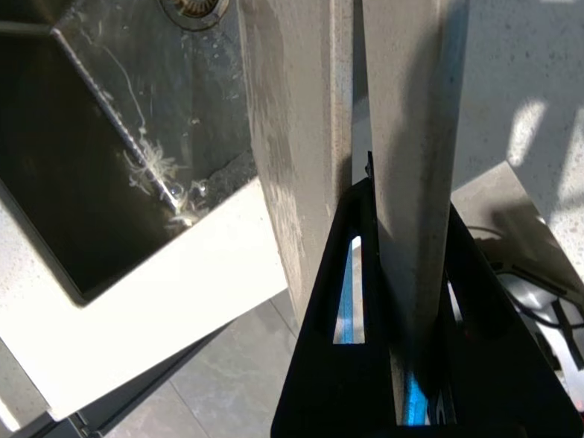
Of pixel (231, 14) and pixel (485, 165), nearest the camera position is pixel (485, 165).
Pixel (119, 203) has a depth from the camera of 31.1 inches.
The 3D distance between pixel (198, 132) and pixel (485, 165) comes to 20.7 inches.
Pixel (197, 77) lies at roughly 29.3 inches from the camera.
